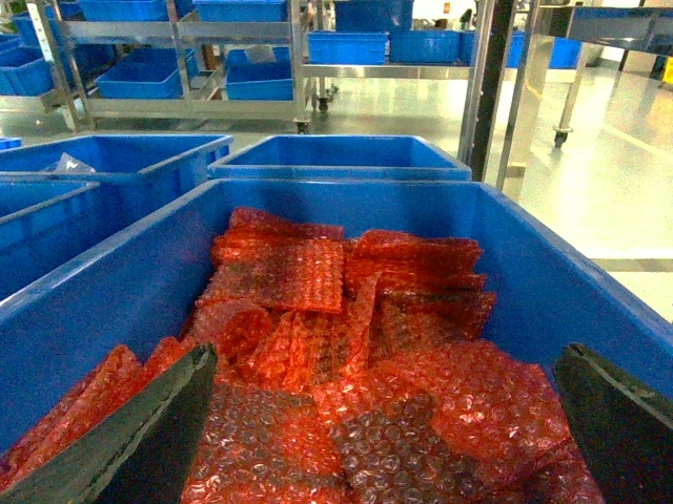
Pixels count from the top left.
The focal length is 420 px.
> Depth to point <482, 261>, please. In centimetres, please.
46.4 centimetres.
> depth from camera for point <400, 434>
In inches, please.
9.4 inches.
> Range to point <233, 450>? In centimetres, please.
22.0 centimetres.
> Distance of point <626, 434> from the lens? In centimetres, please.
8.0 centimetres.
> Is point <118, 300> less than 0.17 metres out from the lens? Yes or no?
No.
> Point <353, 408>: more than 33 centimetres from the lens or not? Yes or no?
No.
